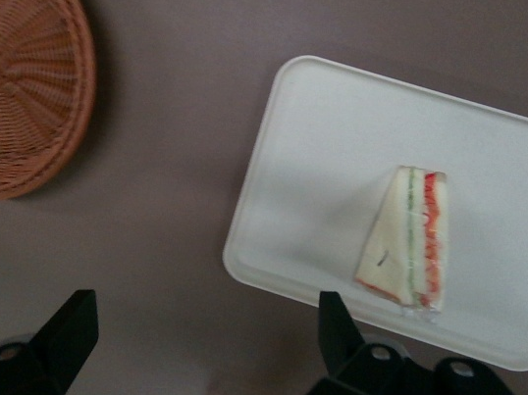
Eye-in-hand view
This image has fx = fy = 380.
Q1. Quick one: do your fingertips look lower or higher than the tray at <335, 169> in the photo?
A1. lower

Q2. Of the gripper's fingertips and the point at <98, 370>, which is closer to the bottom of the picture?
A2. the point at <98, 370>

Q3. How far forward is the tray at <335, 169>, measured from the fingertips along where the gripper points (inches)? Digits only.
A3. 10.0

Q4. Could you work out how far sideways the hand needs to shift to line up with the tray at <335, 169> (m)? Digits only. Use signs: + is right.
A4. 0.118

